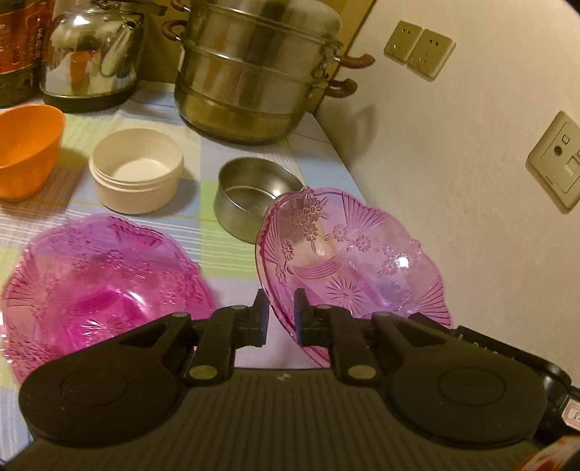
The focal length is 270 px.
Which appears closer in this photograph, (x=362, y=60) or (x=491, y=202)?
(x=491, y=202)

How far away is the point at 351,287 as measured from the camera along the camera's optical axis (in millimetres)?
223

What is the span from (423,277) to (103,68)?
0.538 metres

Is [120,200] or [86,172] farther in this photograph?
[86,172]

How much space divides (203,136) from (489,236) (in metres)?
0.461

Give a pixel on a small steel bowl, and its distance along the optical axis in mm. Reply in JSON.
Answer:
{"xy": [253, 199], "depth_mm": 367}

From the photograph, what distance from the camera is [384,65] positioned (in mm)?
455

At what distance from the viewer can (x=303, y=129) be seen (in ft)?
1.957

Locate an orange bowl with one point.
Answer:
[27,152]

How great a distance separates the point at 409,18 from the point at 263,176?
17.81 inches

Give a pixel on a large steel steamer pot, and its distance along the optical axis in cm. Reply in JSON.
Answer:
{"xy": [253, 69], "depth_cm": 34.6}

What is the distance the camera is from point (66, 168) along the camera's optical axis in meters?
0.277

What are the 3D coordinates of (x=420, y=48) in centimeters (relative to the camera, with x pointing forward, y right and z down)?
(35.7, 24.7, -32.5)

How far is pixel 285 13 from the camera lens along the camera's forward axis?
292mm

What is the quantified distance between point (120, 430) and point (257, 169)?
34.6cm

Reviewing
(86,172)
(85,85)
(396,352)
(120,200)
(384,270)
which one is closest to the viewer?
(396,352)

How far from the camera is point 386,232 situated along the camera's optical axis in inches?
9.46

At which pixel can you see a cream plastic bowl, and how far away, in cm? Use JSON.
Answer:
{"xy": [135, 168], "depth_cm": 32.6}

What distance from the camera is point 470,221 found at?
0.295 meters

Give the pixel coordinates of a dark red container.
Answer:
(18, 47)

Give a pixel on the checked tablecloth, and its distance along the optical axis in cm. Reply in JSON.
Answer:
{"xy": [203, 232], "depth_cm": 30.2}

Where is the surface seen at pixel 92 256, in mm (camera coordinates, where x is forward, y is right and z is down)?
(199, -172, 25)

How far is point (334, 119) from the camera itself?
613 mm
